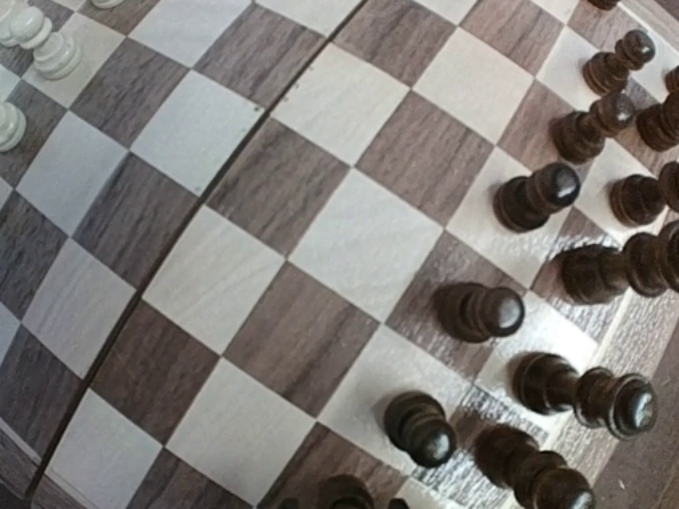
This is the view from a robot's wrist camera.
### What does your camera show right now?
It shows a wooden chessboard seen from above at an angle, with dark pieces on the right and a few white pieces in the upper left corner.

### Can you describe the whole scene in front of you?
You are looking down at a chessboard with brown wood-grain and pale squares, tilted in the view and crossed by a dark seam. Dark, glossy chess pieces are gathered along the right and bottom, while a few white pieces are partly visible at the upper left. The squares between the two sides are empty.

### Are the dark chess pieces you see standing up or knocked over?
Standing upright

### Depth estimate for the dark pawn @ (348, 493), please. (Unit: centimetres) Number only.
10.0

